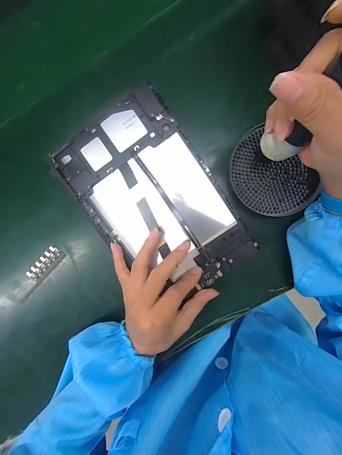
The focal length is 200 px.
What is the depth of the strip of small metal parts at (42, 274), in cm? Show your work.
Opposite edges: (64, 253), (19, 301)
True span ≈ 9.3 cm
Apparent span = √((64 − 19)² + (301 − 253)²) = 66 px
Distance = focal length × true span / apparent span = 200 × 9.3 / 66 = 28.2 cm
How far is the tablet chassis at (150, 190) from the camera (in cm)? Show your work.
Opposite edges: (95, 117), (210, 285)
True span ≈ 24.7 cm
Apparent span = √((210 − 95)² + (285 − 117)²) = 204 px
Distance = focal length × true span / apparent span = 200 × 24.7 / 204 = 24.2 cm
